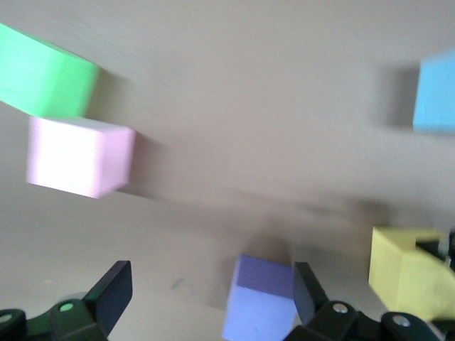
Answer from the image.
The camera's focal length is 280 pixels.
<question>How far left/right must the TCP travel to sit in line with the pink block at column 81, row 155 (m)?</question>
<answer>0.115 meters to the left</answer>
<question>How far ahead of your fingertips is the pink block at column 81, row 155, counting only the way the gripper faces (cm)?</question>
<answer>about 7.4 centimeters</answer>
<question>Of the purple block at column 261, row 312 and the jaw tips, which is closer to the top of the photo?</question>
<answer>the jaw tips</answer>
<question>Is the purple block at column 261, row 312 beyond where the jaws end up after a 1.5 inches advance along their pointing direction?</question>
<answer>yes</answer>
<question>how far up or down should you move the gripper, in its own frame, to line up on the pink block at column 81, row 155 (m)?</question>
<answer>0.071 meters up</answer>
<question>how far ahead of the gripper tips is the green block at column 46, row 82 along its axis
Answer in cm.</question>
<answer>about 7.8 centimeters</answer>
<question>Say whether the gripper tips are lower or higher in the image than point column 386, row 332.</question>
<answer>higher</answer>
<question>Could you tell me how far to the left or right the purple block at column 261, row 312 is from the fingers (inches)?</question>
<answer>1.5 inches to the right</answer>
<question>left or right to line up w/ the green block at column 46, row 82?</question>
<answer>left</answer>
